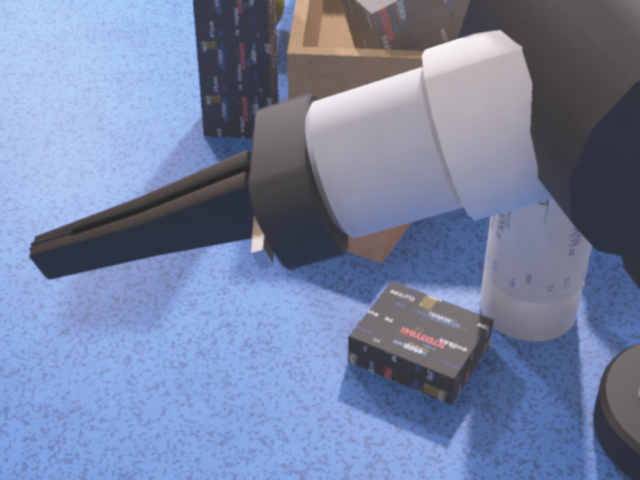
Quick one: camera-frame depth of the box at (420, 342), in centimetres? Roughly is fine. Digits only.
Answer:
81
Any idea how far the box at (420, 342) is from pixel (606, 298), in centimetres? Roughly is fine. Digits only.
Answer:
17
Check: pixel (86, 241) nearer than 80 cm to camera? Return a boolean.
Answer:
true
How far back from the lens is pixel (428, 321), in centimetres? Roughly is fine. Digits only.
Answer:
82
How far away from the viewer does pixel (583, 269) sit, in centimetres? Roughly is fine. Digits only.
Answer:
82
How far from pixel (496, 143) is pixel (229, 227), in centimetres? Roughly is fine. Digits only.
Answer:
13
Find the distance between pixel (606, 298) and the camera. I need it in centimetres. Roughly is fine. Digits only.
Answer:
88
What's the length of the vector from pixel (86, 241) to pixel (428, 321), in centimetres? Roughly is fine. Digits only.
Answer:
38
